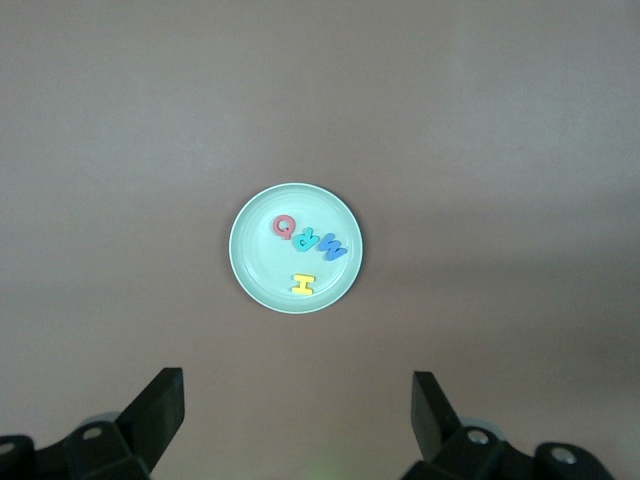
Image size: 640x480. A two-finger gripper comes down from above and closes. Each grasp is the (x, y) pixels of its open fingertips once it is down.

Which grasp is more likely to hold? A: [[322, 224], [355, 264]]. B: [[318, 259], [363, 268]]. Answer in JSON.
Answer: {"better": "B", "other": "too_narrow"}

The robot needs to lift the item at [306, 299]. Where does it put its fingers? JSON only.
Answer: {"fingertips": [[310, 253], [359, 274]]}

